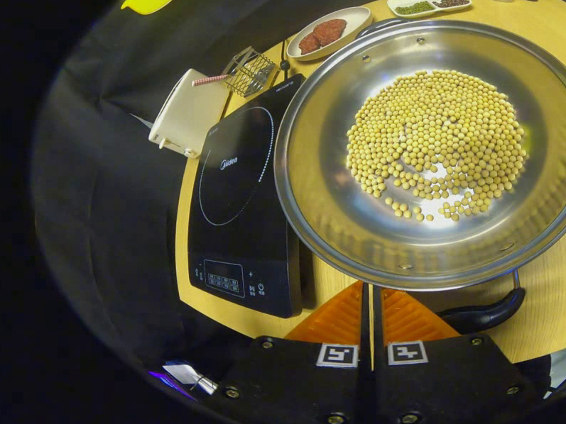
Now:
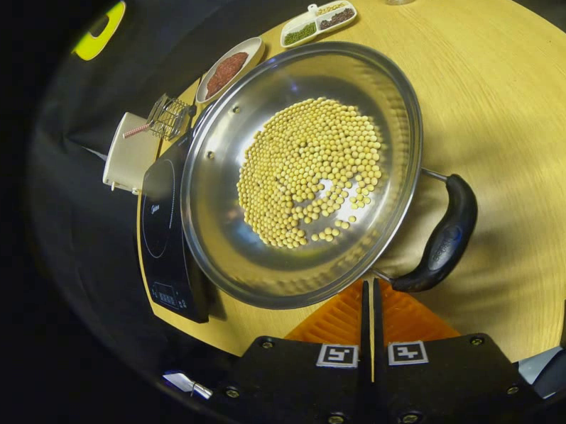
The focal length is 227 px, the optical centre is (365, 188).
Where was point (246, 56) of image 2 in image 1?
[346, 23]
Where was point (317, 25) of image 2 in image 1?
[433, 4]
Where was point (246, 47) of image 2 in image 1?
[345, 15]
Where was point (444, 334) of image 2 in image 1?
on the gripper
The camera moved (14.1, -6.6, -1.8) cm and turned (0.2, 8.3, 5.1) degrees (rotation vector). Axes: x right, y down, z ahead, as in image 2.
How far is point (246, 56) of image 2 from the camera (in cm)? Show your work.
Match in image 1: (346, 23)
Lens distortion: too large to triangulate
Depth ≈ 38.5 cm
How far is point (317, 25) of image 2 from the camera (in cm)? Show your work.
Match in image 1: (433, 4)
Lens distortion: too large to triangulate
Depth ≈ 31.4 cm
